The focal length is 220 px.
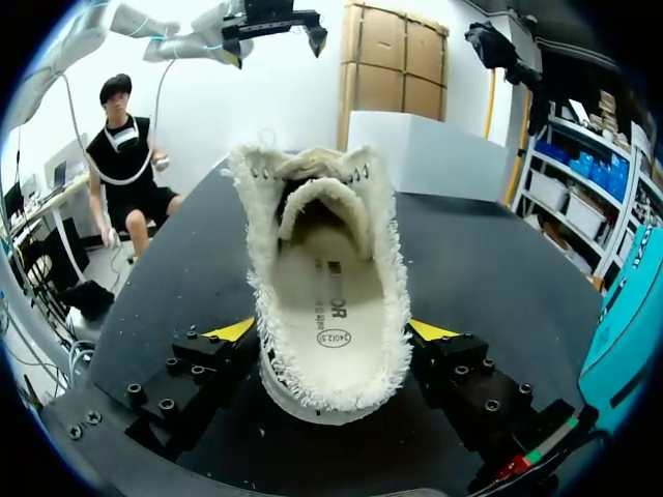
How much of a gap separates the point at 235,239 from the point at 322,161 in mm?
118

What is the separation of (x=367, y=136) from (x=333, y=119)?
1057mm

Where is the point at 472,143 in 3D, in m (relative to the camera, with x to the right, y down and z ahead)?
(0.276, -0.201, 0.332)

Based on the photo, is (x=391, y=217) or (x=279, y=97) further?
(x=279, y=97)

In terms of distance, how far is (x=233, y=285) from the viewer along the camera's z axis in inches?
6.23

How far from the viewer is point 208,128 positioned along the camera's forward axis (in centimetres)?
122.0

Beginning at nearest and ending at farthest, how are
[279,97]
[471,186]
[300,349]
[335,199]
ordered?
1. [300,349]
2. [335,199]
3. [471,186]
4. [279,97]

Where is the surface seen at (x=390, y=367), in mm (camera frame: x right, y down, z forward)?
(22, 47, 73)

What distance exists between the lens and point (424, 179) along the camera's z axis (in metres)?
0.366

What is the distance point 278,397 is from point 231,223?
212 millimetres

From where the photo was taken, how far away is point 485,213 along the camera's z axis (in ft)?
1.124

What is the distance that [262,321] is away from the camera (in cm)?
8.4

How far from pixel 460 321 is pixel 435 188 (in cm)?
30.9

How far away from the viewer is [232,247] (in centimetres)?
19.9

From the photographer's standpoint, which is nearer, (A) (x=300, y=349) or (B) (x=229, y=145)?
(A) (x=300, y=349)

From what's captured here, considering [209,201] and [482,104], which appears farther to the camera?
[482,104]

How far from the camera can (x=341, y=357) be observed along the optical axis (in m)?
0.096

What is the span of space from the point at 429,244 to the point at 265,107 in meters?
1.475

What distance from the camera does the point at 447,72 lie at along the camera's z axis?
113.7 centimetres

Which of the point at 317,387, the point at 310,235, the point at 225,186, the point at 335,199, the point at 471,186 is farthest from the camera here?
the point at 471,186

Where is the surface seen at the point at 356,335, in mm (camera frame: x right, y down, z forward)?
(13, 47, 108)

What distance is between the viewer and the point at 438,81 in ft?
3.853

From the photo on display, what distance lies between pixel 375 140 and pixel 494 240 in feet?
1.064
